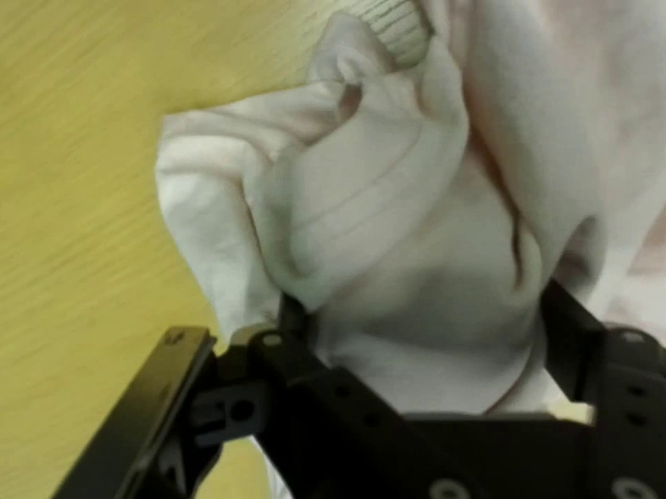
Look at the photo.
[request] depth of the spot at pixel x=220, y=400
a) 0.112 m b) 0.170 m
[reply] a
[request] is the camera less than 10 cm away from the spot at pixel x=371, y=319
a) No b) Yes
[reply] a
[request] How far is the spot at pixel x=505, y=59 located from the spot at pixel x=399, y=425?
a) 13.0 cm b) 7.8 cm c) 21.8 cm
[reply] a
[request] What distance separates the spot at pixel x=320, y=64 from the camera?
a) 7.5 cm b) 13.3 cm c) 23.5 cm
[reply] c
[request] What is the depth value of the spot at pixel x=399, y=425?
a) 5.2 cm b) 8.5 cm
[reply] b
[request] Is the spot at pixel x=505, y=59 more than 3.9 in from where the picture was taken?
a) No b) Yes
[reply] b
